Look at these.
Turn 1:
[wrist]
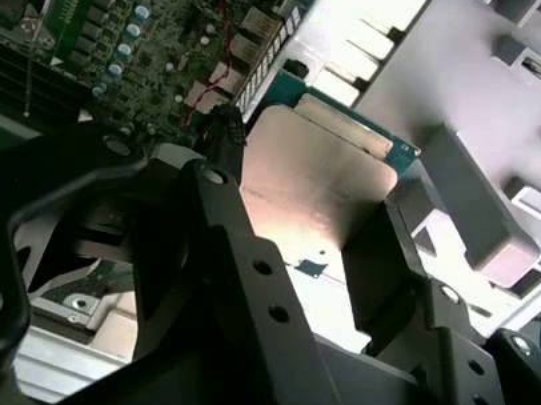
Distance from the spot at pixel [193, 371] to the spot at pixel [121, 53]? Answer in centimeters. Around 29.3 cm.
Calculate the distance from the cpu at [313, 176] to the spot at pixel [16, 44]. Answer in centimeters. 26.9 cm or so.
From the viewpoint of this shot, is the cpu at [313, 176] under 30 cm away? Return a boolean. True
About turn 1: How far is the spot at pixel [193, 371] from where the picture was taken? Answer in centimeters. About 7.4 cm.
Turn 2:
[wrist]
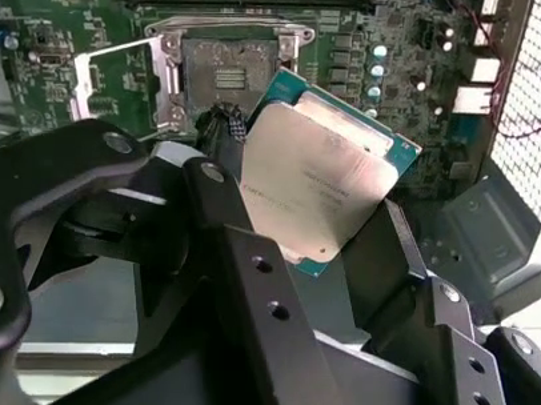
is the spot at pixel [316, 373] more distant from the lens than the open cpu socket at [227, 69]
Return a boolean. False
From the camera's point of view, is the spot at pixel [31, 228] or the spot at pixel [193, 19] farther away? The spot at pixel [193, 19] lies farther out.
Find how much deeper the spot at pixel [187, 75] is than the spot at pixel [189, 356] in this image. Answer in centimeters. It's 26.1 cm farther away.
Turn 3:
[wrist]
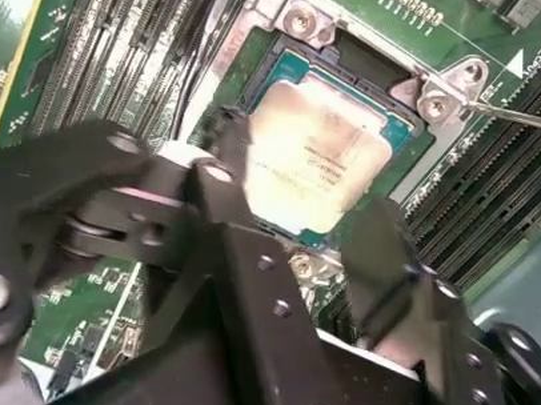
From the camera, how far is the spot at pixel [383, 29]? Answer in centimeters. Approximately 14.9 cm.
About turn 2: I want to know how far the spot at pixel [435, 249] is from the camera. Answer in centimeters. It's roughly 33.9 cm from the lens.
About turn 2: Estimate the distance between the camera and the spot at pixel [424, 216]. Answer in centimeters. Depth: 37.4 cm.
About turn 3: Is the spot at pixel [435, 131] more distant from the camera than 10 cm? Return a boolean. True
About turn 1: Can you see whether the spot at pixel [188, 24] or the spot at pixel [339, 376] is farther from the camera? The spot at pixel [188, 24] is further.
